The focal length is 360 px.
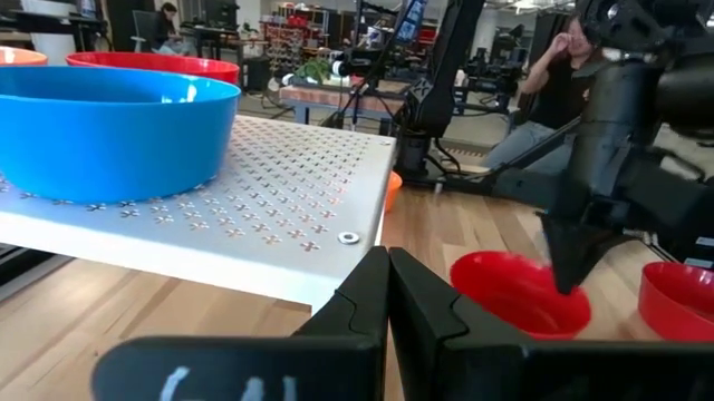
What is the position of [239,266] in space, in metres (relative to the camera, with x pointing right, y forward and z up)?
(-0.048, 0.142, -0.025)

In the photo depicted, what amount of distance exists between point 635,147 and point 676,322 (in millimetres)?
206

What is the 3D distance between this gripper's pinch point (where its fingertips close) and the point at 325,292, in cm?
4.1

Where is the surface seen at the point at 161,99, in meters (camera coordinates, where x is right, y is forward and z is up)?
(-0.130, 0.235, 0.068)

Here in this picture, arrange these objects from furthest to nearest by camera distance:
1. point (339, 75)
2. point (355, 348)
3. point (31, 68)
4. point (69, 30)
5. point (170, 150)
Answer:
point (69, 30), point (339, 75), point (31, 68), point (170, 150), point (355, 348)

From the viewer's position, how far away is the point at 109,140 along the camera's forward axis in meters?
0.150

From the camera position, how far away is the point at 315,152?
0.281 metres

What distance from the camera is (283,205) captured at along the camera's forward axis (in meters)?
0.191

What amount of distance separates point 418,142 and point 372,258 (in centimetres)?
58.4

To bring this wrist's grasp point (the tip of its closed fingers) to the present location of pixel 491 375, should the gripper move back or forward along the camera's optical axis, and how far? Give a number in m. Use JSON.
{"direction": "back", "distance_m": 0.065}

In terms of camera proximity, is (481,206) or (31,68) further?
(481,206)

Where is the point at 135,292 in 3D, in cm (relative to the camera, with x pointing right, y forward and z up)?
(-21.6, 34.4, -8.6)

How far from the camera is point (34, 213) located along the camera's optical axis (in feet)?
0.506

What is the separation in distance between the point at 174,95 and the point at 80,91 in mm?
51

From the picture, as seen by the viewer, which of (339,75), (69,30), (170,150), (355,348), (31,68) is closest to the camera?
(355,348)

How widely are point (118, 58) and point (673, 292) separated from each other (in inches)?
24.66

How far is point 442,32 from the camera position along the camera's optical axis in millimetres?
558

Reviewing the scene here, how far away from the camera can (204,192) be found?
0.194 metres

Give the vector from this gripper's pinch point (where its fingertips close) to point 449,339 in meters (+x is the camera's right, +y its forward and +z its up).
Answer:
(0.004, -0.051, -0.003)

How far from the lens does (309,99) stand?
1827mm

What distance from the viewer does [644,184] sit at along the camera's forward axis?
0.277m

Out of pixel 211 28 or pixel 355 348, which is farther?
pixel 211 28

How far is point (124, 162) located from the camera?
15.8 centimetres

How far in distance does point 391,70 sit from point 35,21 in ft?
12.410

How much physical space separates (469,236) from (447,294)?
48.3 centimetres

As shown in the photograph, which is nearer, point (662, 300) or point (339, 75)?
point (662, 300)

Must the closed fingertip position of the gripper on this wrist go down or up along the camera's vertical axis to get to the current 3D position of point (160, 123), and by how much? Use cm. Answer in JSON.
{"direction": "up", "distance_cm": 5.4}
